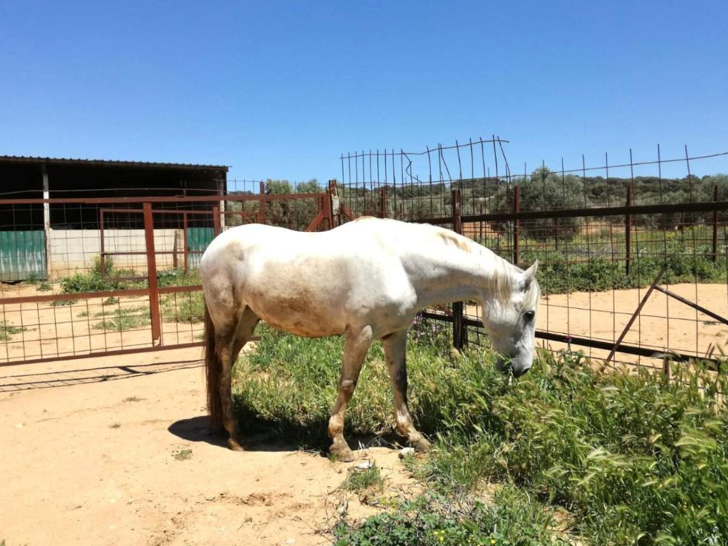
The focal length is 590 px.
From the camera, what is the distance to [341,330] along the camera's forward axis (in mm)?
4573

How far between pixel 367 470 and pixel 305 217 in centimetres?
835

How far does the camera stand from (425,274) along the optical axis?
449 centimetres

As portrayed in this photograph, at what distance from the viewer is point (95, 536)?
3.47 meters

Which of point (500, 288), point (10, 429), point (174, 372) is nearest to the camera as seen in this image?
point (500, 288)

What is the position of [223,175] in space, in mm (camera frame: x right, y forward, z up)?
(-5336, 22301, 3700)

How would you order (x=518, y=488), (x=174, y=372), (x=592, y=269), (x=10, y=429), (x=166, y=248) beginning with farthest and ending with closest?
(x=166, y=248)
(x=592, y=269)
(x=174, y=372)
(x=10, y=429)
(x=518, y=488)

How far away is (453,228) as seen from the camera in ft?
20.4

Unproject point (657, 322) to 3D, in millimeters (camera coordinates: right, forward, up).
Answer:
(4450, 8958, -756)

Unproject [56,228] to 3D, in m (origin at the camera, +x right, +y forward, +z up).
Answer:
(-10.74, 20.51, 1.56)

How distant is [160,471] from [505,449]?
2539mm

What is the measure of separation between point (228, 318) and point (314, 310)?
891mm

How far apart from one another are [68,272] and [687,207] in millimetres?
17823

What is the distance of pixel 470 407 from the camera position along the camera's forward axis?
437 centimetres

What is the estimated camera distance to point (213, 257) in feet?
16.2

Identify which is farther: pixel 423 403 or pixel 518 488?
pixel 423 403

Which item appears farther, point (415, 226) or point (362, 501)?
point (415, 226)

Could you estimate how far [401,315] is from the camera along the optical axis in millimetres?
4432

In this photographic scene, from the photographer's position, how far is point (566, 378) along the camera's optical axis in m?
4.34

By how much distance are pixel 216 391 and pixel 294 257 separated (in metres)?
1.47

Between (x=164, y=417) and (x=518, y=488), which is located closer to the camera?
(x=518, y=488)

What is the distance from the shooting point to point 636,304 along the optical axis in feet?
35.0

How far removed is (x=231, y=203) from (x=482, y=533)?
71.2 ft
